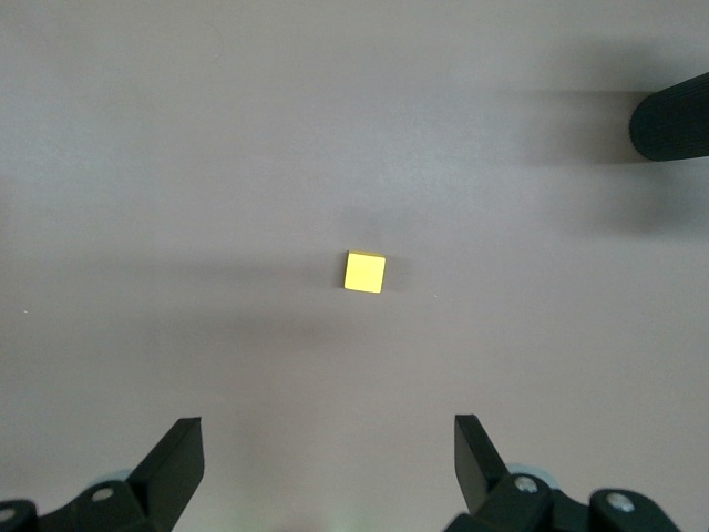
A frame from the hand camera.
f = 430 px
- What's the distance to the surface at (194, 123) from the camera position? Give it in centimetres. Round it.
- 60 centimetres
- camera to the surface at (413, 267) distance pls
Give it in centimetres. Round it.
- 62 centimetres
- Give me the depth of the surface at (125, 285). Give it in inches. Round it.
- 25 inches
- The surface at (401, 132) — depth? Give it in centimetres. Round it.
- 60 centimetres
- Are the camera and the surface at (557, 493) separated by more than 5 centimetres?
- yes
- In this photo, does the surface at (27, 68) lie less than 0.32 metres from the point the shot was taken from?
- no
